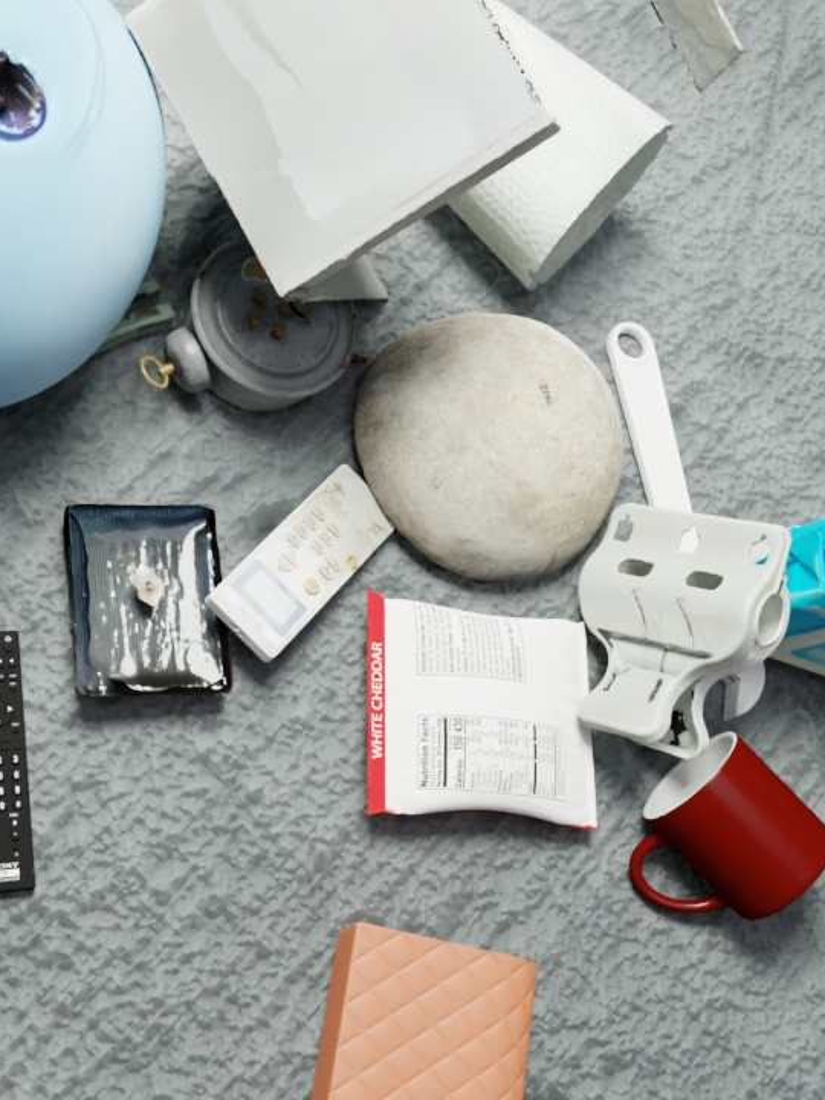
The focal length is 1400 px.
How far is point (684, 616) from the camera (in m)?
0.789
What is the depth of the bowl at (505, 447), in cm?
85.2
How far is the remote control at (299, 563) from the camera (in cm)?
81.6
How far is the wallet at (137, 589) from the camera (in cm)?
78.8
